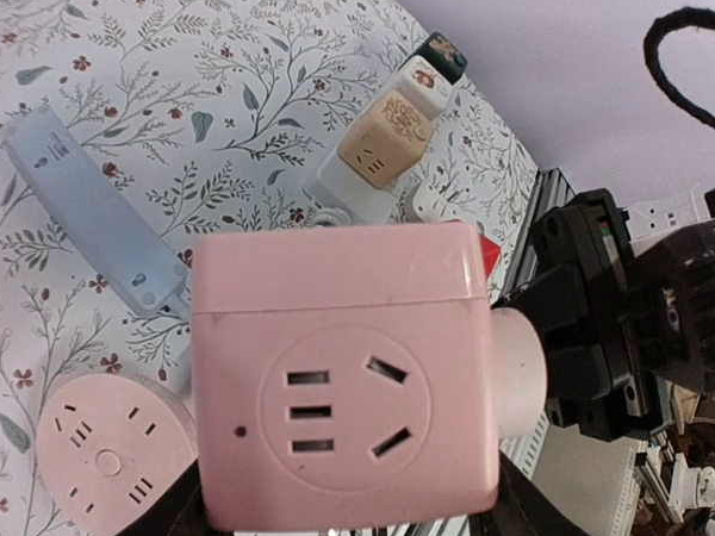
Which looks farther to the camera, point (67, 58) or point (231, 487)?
point (67, 58)

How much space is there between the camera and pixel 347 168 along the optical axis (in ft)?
1.148

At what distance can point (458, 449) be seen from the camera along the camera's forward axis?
0.225 feet

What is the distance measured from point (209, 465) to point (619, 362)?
13.4 centimetres

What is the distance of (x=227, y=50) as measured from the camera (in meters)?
0.347

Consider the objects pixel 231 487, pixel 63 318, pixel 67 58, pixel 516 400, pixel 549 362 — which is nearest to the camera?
pixel 231 487

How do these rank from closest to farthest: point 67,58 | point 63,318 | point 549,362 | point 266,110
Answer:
point 549,362, point 63,318, point 67,58, point 266,110

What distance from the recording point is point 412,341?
70 mm

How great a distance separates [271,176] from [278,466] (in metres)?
0.302

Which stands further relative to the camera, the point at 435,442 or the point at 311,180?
the point at 311,180

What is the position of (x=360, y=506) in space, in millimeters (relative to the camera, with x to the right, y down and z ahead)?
(1, 44, 66)

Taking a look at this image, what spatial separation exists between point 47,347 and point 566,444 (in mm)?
598

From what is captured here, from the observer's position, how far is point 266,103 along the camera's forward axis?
1.173 feet

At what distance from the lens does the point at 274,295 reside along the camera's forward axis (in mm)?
70

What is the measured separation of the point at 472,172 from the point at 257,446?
0.510 meters

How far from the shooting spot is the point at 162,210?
0.276 metres

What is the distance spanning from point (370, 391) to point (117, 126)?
30.6 centimetres

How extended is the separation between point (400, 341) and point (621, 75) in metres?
0.700

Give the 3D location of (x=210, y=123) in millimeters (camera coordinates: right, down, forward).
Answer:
(-126, -124, 318)

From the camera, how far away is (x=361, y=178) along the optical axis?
13.99 inches

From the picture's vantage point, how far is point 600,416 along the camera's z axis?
0.139 metres

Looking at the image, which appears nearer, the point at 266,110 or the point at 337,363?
the point at 337,363

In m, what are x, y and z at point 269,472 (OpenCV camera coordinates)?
(-0.016, 0.037, 0.066)
